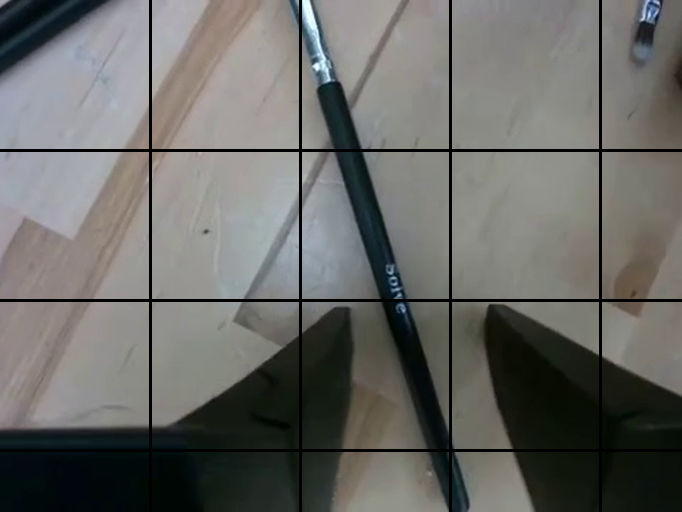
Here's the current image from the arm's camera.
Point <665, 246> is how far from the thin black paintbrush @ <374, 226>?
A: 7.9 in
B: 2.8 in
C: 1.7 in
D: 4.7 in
B

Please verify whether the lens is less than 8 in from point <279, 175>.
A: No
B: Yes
B

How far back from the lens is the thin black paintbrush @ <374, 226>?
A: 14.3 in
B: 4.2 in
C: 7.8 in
B

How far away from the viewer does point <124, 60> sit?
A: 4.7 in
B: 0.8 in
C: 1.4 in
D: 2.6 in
A

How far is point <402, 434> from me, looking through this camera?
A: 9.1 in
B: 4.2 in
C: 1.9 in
B

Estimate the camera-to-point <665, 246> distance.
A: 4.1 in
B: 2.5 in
A

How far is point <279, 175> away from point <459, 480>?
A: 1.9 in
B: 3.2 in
B

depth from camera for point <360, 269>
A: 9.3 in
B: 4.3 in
B

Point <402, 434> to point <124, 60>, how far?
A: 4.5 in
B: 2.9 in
A

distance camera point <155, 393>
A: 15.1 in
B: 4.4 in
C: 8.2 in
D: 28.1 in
B

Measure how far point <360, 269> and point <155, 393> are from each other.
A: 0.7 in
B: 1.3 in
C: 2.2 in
C

